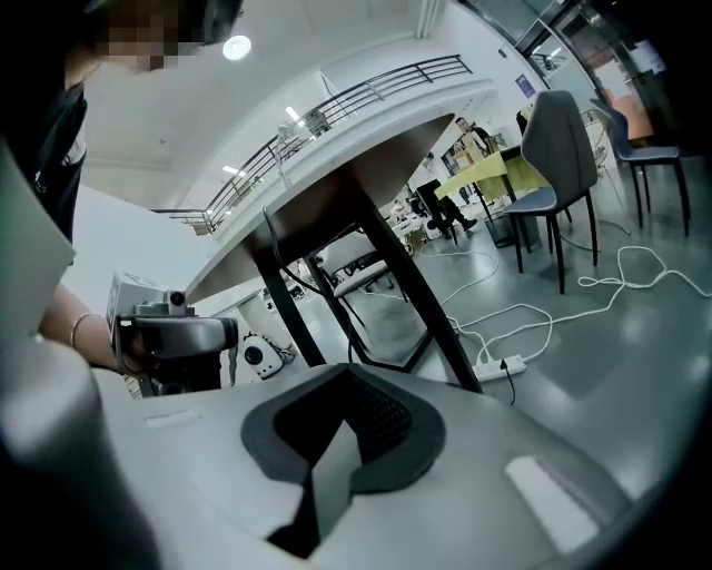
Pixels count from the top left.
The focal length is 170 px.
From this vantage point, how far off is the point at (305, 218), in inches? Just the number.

13

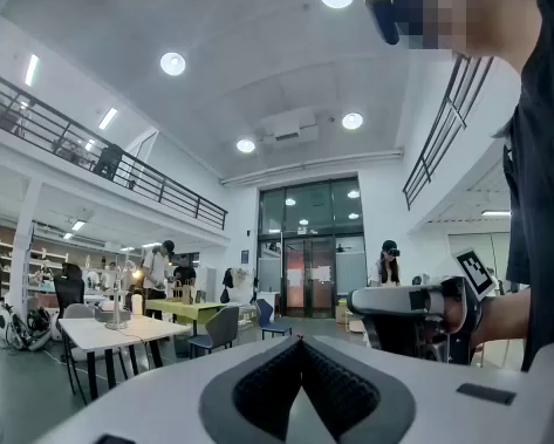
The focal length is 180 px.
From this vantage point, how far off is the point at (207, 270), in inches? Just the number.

222

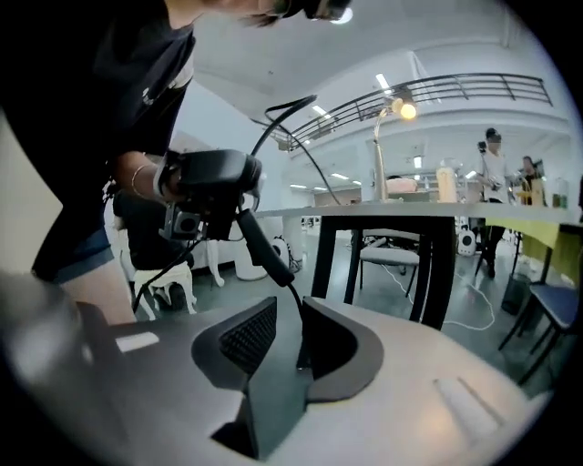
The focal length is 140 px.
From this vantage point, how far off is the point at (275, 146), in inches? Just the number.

88

